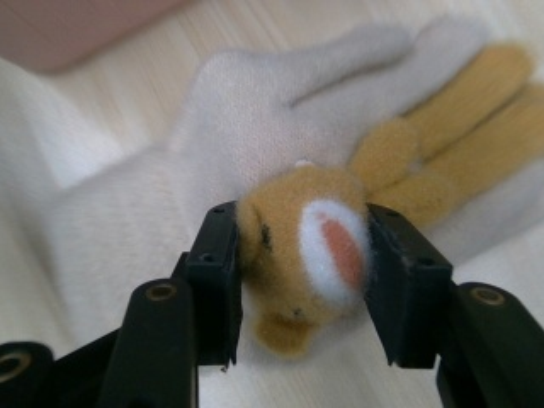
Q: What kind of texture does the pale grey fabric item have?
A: It has a soft, knitted texture.
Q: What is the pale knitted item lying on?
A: A light wood-grain surface
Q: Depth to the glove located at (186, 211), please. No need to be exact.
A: 6 in.
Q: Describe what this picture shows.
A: Two black gripper jaws are closed around the head of a small tan plush animal attached to a pale knitted glove, which lies on a light wood-look surface.
